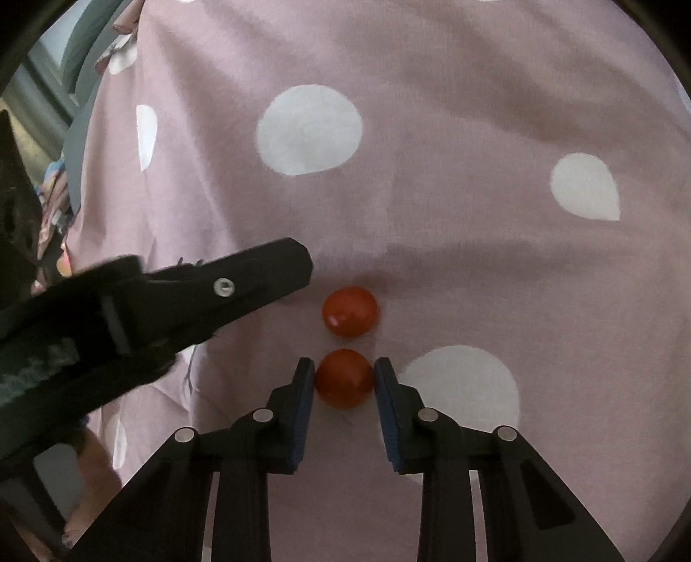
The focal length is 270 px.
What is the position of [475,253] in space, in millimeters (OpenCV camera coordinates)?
(65, -21, 120)

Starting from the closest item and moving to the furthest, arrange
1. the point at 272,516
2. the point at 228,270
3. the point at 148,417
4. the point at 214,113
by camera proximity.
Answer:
the point at 228,270, the point at 272,516, the point at 214,113, the point at 148,417

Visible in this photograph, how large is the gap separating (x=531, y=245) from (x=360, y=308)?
95mm

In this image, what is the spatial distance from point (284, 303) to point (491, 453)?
13.4 centimetres

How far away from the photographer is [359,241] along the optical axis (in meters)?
0.133

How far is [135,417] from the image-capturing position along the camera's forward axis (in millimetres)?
169

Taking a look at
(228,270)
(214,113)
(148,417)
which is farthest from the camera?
(148,417)

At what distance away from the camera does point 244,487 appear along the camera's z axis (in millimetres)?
49

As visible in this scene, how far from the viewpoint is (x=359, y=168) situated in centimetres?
13.9

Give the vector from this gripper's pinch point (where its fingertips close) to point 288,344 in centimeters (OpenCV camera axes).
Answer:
(-3.4, -0.8, 2.5)

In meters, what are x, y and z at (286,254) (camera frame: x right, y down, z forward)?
(-0.019, -0.014, 0.088)

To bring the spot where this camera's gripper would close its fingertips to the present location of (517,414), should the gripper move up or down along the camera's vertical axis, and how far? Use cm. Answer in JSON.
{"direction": "down", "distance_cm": 1.9}

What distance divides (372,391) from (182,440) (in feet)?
0.282

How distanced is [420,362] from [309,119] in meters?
0.158

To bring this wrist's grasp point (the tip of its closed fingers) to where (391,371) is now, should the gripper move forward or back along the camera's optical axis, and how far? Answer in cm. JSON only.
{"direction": "back", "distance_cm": 2.1}

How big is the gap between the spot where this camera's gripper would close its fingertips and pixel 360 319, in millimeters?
26

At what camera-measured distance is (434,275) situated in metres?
0.132

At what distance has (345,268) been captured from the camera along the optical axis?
13.9 centimetres

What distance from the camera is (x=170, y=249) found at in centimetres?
18.5

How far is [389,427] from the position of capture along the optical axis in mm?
84

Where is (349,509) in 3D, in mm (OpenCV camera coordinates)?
(3, 105, 101)

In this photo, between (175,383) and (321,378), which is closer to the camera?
(321,378)

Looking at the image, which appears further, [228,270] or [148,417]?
[148,417]

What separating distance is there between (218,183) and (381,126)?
104 millimetres

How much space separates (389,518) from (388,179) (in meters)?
0.174

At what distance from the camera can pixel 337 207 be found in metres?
0.138

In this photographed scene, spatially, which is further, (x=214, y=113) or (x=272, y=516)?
(x=214, y=113)
